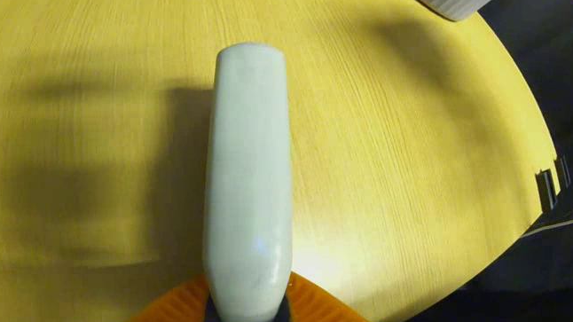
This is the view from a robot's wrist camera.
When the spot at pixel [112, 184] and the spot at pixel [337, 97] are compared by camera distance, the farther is the spot at pixel [337, 97].
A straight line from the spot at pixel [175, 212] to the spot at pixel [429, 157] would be 9.6 inches long.
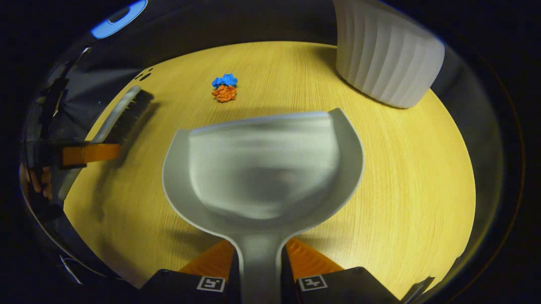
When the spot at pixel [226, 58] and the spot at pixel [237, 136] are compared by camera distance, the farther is the spot at pixel [226, 58].
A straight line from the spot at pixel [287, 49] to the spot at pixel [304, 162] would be 14.4 inches long.
